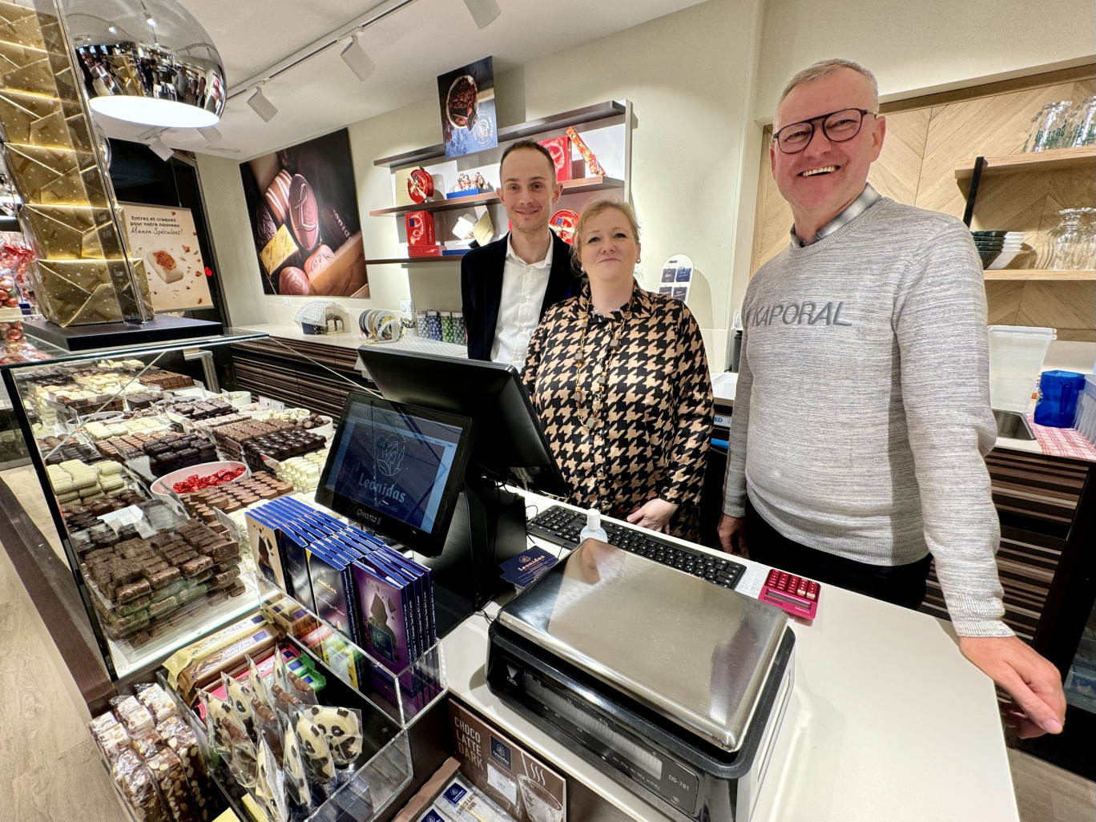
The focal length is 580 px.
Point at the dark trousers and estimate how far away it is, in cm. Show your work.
Position in the image: (836, 566)
Opposite edges: (747, 538), (923, 593)
Span in pixels = sqrt((923 - 747)^2 + (593 - 538)^2) = 184 px
True span ≈ 30.9 cm
Depth = focal length * true span / span in pixels = 580 * 30.9 / 184 = 97.4 cm
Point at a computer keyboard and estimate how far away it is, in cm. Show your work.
Position in the image: (636, 542)
Opposite edges: (533, 518), (741, 574)
Span in pixels = sqrt((741 - 533)^2 + (574 - 518)^2) = 215 px
True span ≈ 34.6 cm
Depth = focal length * true span / span in pixels = 580 * 34.6 / 215 = 93.3 cm
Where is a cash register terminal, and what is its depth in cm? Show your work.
Position in the image: (479, 477)
Opposite edges: (453, 359), (492, 598)
Span in pixels = sqrt((492 - 453)^2 + (598 - 359)^2) = 242 px
True span ≈ 33.8 cm
Depth = focal length * true span / span in pixels = 580 * 33.8 / 242 = 81.0 cm
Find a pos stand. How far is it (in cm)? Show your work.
Position in the image: (475, 550)
Opposite edges: (441, 634), (499, 485)
Span in pixels = sqrt((499 - 441)^2 + (634 - 485)^2) = 160 px
True span ≈ 22.6 cm
Depth = focal length * true span / span in pixels = 580 * 22.6 / 160 = 81.9 cm
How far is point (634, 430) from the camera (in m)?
1.188
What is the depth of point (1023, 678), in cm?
67.2
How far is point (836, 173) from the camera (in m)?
0.884
